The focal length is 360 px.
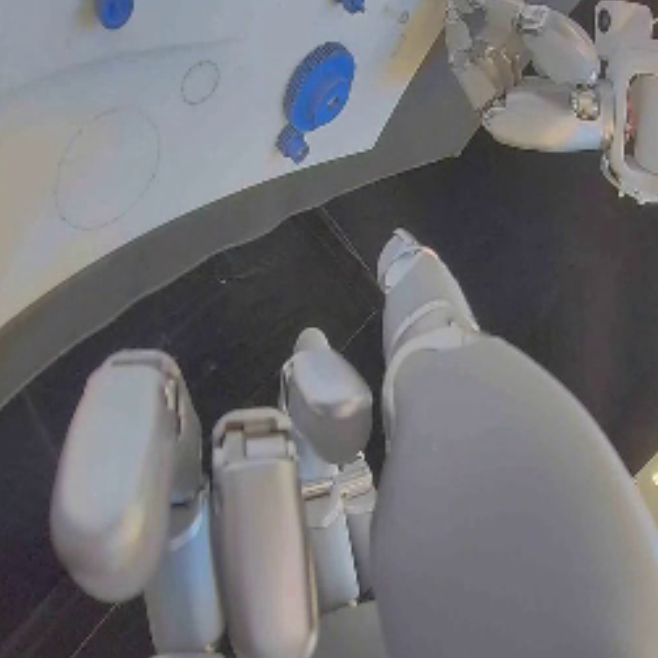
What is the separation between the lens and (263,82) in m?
0.23

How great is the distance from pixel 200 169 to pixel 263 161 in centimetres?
6.4

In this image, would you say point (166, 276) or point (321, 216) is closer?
point (166, 276)

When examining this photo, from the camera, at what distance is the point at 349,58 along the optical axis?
248mm

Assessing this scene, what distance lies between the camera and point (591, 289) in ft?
2.75

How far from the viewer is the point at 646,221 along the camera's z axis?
726 mm

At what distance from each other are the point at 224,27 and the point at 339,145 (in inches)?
8.70

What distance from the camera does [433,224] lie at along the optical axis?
3.185 ft

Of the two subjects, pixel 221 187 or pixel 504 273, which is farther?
pixel 504 273

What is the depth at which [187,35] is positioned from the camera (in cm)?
14.7

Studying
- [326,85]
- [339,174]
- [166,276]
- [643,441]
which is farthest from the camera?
[643,441]

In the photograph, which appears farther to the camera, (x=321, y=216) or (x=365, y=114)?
(x=321, y=216)

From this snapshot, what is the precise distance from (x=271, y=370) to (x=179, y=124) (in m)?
0.67

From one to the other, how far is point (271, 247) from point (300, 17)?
71.0cm

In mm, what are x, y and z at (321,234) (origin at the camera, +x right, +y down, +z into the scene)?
(-24, -199, 940)

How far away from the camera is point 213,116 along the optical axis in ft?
0.70

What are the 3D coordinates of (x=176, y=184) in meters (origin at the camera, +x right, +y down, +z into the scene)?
(-0.106, -0.079, 0.234)

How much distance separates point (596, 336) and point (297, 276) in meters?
0.88

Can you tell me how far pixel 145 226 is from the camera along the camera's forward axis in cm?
23.5

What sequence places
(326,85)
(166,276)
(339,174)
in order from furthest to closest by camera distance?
1. (339,174)
2. (166,276)
3. (326,85)

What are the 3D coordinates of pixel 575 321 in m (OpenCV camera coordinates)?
(0.719, -0.037, 0.876)

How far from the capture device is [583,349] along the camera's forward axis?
0.88 metres

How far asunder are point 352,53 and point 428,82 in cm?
17.4
